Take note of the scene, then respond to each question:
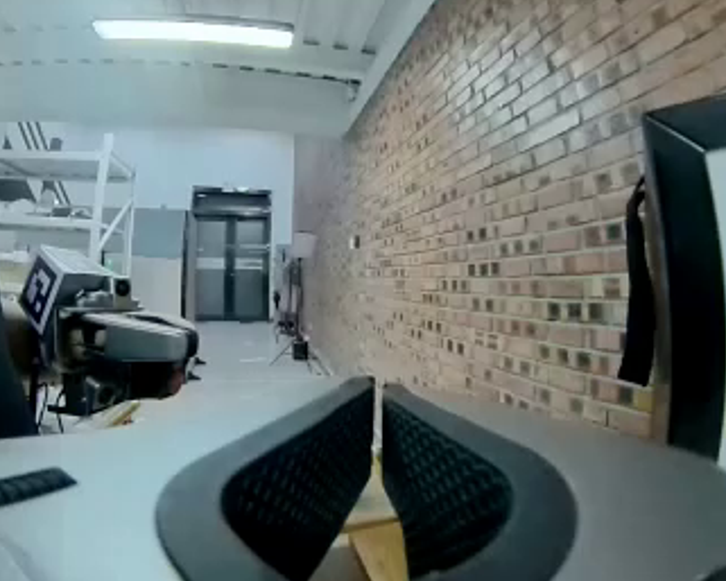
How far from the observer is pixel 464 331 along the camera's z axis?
130.4 centimetres

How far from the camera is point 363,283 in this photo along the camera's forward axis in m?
2.550

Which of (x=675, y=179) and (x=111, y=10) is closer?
(x=675, y=179)

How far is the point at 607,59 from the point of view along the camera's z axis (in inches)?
22.18

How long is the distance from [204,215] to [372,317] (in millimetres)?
3584

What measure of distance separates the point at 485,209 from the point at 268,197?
4.383 metres

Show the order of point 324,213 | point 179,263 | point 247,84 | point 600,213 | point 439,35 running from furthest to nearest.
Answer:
point 324,213 > point 179,263 > point 247,84 > point 439,35 > point 600,213

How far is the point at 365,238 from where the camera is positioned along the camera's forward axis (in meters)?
2.449

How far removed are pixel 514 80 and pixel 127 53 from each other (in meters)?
2.911

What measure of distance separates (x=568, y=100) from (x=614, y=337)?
2.001 feet

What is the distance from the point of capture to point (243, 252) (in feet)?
16.361

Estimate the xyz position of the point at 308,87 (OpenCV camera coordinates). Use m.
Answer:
(-0.505, -1.764, 2.619)

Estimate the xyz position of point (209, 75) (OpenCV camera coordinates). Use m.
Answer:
(-1.358, -1.761, 2.389)

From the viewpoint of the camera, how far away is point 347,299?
9.798 ft

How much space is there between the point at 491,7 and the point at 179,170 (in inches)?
188.82

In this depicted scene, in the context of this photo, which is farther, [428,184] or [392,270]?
[392,270]

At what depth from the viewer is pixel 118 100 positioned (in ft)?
7.409

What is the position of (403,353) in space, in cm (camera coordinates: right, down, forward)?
(21.9, 35.0, 188.7)

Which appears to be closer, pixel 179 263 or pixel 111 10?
pixel 111 10

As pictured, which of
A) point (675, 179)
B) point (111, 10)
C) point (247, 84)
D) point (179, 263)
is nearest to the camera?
point (675, 179)

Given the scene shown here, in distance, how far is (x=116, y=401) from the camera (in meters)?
0.296

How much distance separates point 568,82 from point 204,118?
110.33 inches

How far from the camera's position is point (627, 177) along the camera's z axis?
594mm
